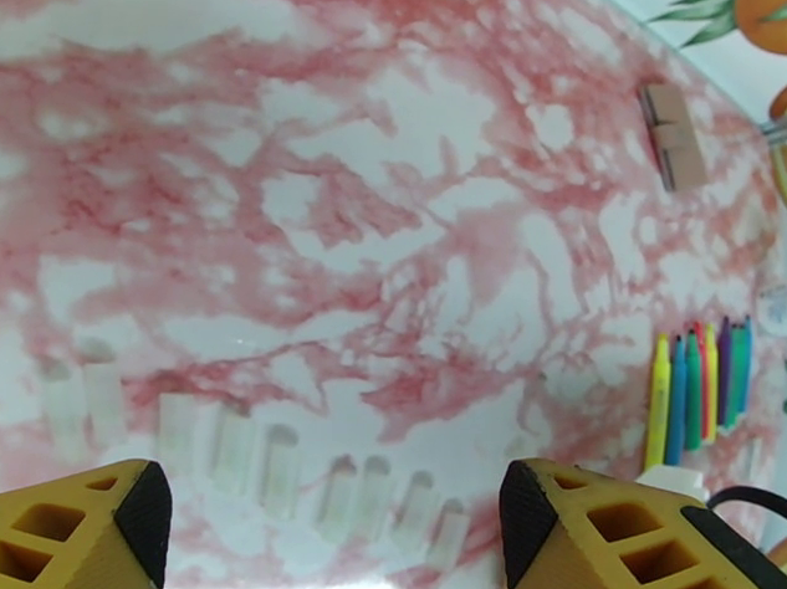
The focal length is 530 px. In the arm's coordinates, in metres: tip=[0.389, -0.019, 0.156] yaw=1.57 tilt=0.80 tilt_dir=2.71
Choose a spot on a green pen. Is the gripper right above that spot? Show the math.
Green pen: at (694, 362)
Where the gripper would land: (208, 408)
Gap right in the image ≈ 0.418 m
Gap up in the image ≈ -0.003 m
Image right, in the arm's axes = (cos(yaw), sin(yaw)) = (cos(1.57), sin(1.57)) = (0.001, 1.000)
Image up, in the arm's axes = (-sin(yaw), cos(yaw)) = (-1.000, 0.001)
Move = gap right × image right + gap up × image up = 0.418 × (0.001, 1.000) + (-0.003) × (-1.000, 0.001) = (0.003, 0.418) m
New position = tip + move = (0.389, -0.019) + (0.003, 0.418) = (0.392, 0.399) m
Distance to move = √(0.003² + 0.418²) = 0.418 m
Lined up (within 0.02 m)? 0.418 ≥ 0.02, so no
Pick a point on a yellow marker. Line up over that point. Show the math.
Yellow marker: at (663, 359)
Where the gripper would land: (208, 408)
Gap right in the image ≈ 0.352 m
Gap up in the image ≈ 0.005 m
Image right, in the arm's axes = (cos(yaw), sin(yaw)) = (cos(1.57), sin(1.57)) = (0.001, 1.000)
Image up, in the arm's axes = (-sin(yaw), cos(yaw)) = (-1.000, 0.001)
Move = gap right × image right + gap up × image up = 0.352 × (0.001, 1.000) + 0.005 × (-1.000, 0.001) = (-0.005, 0.352) m
New position = tip + move = (0.389, -0.019) + (-0.005, 0.352) = (0.384, 0.333) m
Distance to move = √((-0.005)² + 0.352²) = 0.352 m
Lined up before moving (within 0.02 m)? 0.352 ≥ 0.02, so no
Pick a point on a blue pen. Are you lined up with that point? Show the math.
Blue pen: at (676, 404)
Where the gripper would land: (208, 408)
Gap right in the image ≈ 0.382 m
Gap up in the image ≈ -0.037 m
Image right, in the arm's axes = (cos(yaw), sin(yaw)) = (cos(1.57), sin(1.57)) = (0.001, 1.000)
Image up, in the arm's axes = (-sin(yaw), cos(yaw)) = (-1.000, 0.001)
Move = gap right × image right + gap up × image up = 0.382 × (0.001, 1.000) + (-0.037) × (-1.000, 0.001) = (0.037, 0.382) m
New position = tip + move = (0.389, -0.019) + (0.037, 0.382) = (0.426, 0.363) m
Distance to move = √(0.037² + 0.382²) = 0.384 m
Lined up (within 0.02 m)? 0.384 ≥ 0.02, so no
